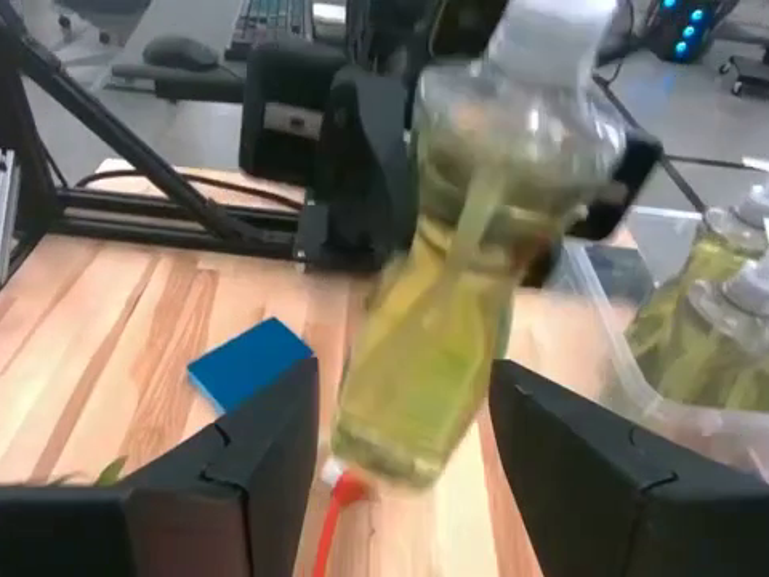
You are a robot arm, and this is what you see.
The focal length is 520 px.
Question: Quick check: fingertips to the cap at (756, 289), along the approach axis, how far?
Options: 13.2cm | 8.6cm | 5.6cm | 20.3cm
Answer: 20.3cm

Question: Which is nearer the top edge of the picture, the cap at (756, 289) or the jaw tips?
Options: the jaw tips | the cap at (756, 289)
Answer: the cap at (756, 289)

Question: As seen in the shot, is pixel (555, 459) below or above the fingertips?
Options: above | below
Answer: below

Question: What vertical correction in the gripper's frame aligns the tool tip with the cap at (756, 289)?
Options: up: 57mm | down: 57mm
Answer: down: 57mm

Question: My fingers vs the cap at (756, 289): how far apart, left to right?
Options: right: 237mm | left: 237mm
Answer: right: 237mm

